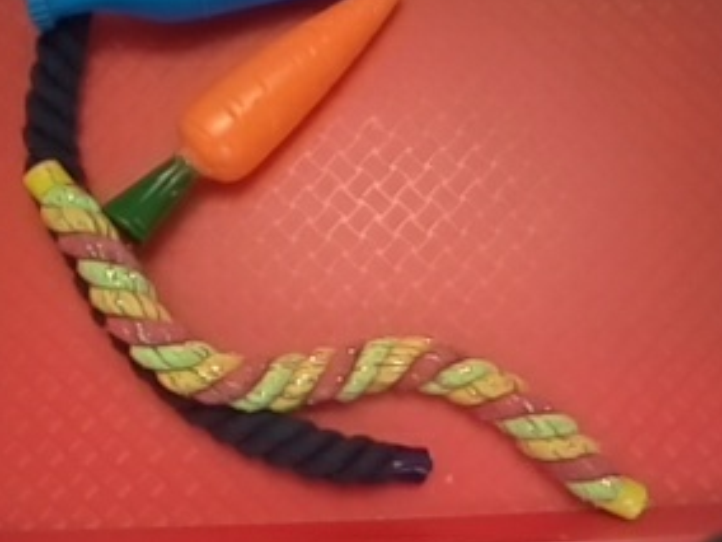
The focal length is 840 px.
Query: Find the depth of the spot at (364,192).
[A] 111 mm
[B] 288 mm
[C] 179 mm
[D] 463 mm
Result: [B]
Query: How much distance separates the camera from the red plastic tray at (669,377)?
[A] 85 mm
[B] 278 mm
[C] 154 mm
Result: [B]
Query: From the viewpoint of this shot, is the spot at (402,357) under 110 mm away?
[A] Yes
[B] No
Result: [B]
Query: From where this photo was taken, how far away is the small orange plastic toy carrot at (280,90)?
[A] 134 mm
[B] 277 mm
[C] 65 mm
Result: [B]
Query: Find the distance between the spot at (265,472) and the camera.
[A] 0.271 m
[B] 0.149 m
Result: [A]
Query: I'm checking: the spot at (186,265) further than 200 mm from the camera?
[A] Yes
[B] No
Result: [A]
